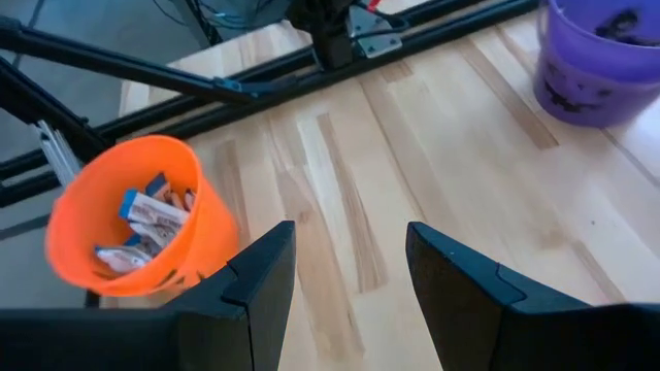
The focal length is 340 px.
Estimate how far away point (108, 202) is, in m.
0.34
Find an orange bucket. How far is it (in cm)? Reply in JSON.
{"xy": [86, 225], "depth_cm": 32.2}
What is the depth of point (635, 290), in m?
0.28
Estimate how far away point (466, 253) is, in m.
0.08
